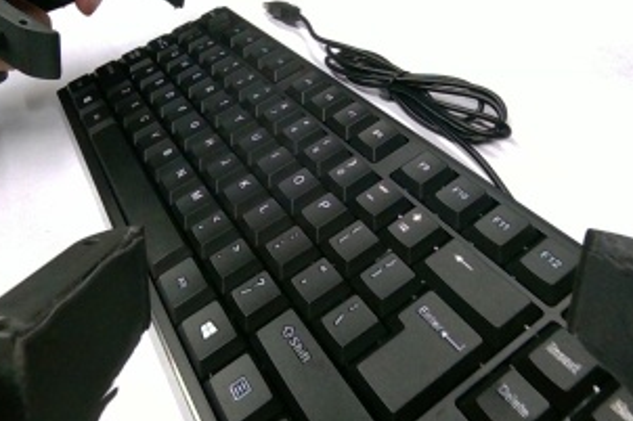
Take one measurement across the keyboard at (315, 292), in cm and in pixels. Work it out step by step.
Actual size: about 12.8 cm
Edges: (172, 359), (514, 200)
Size in the image = sqrt((514 - 172)^2 + (359 - 200)^2) = 377 px
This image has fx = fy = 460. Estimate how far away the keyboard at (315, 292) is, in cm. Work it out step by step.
Depth = focal length * actual size / size in the image = 460 * 12.8 / 377 = 15.6 cm
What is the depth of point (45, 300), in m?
0.062
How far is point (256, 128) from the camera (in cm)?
21.5
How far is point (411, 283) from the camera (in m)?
0.145
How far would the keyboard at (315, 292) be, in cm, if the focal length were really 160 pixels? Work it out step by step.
Depth = focal length * actual size / size in the image = 160 * 12.8 / 377 = 5.4 cm
